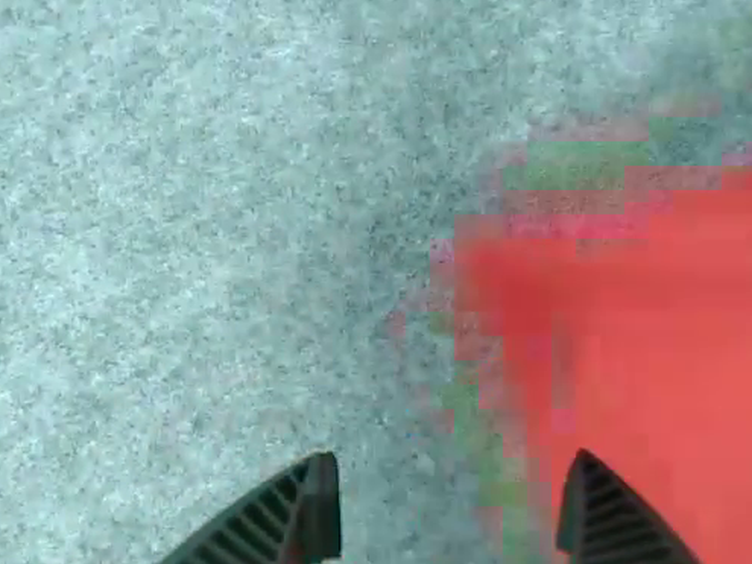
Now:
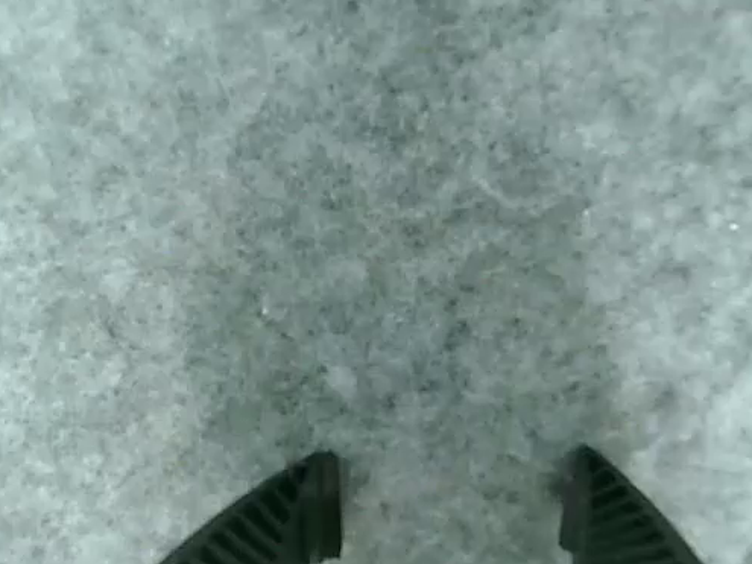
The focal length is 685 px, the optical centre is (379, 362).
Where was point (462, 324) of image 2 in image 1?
[495, 434]
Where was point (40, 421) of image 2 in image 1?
[244, 479]
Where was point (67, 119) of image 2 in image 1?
[286, 313]
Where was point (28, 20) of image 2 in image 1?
[272, 264]
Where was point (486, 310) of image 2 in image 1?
[509, 426]
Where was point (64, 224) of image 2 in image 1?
[276, 367]
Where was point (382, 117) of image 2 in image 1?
[453, 320]
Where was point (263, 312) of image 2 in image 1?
[381, 421]
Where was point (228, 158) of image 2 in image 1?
[369, 337]
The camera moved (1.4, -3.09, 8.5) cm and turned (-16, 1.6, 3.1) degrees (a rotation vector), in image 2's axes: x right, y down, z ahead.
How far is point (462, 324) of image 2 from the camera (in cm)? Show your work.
In image 1: (495, 434)
Lens distortion: small
Corrected for the turn = (495, 434) rotated by (16, -1.6, -3.1) degrees = (475, 235)
Parallax in y = 235 - 324 = -89 px
Pixels from centre = 235 - 362 = -127 px
Depth = (focal length * move down - pixels from centre * move ahead) / parallax = (685 * (-3.09) - (-127) * 8.5) / (-89) = (-2116.65 - (-1079.5)) / (-89) = -1037.15 / (-89) = 11.7 cm
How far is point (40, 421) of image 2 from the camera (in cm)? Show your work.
In image 1: (244, 479)
Lens distortion: small
Corrected for the turn = (244, 479) rotated by (16, -1.6, -3.1) degrees = (227, 294)
Parallax in x = 227 - 40 = 187 px
Pixels from centre = 227 - 379 = -152 px
Depth = (focal length * move right - pixels from centre * move ahead) / parallax = (685 * 1.4 - (-152) * 8.5) / 187 = (959 - (-1292)) / 187 = 2251 / 187 = 12.0 cm
